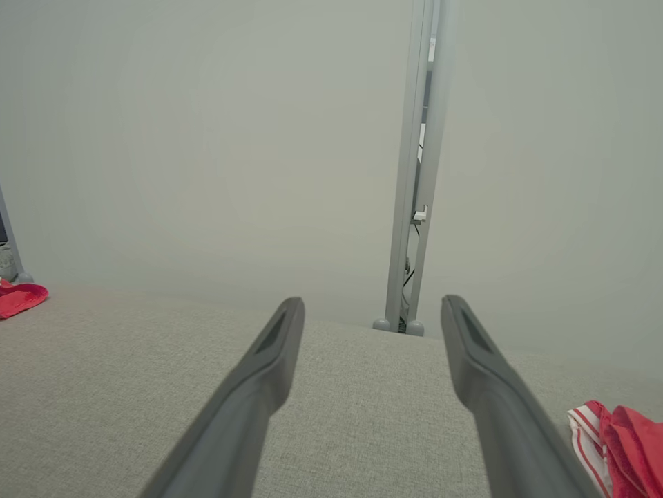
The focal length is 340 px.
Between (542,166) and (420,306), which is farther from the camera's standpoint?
(420,306)

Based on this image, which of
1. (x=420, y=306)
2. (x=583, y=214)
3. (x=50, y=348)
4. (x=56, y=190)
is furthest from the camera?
(x=56, y=190)

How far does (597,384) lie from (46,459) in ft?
1.692

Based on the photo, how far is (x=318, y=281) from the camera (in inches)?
29.70

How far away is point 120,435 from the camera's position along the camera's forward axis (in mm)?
271

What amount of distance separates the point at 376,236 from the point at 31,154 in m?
0.832

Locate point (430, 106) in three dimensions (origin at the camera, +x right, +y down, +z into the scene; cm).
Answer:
(18.5, -26.7, 64.2)

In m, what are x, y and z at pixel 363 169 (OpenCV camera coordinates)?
(0.064, -0.157, 0.684)

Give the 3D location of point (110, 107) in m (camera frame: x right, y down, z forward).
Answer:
(-0.468, -0.299, 0.791)

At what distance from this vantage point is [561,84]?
0.562 m

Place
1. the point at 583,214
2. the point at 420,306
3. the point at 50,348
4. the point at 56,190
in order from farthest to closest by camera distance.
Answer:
the point at 56,190
the point at 420,306
the point at 583,214
the point at 50,348

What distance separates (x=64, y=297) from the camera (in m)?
0.525

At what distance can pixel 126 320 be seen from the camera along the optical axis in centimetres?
47.1

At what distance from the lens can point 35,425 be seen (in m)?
0.287

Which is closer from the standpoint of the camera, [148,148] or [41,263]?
[148,148]

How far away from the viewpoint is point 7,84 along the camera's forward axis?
0.831 m

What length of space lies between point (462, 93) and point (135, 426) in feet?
2.206

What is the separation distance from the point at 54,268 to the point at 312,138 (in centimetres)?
75.9

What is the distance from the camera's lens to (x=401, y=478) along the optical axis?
22.6 cm

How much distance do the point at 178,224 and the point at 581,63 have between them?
847 mm

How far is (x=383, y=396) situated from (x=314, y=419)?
0.229 ft

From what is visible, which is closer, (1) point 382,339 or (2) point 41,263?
(1) point 382,339

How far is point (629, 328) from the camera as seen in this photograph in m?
0.593
